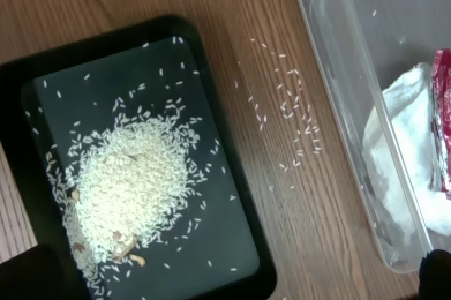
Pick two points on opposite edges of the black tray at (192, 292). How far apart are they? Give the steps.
True span ≈ 19.3 cm
Edges: (30, 218), (236, 151)
Apparent span = √((236 - 30)² + (218 - 151)²) = 217 px
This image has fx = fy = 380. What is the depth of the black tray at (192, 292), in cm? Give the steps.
Depth = focal length · true span / apparent span = 380 · 19.3 / 217 = 33.8 cm
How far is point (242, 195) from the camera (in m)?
0.370
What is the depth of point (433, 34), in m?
0.388
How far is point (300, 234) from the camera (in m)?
0.382
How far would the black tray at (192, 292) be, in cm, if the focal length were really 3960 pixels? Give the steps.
Depth = focal length · true span / apparent span = 3960 · 19.3 / 217 = 352.2 cm
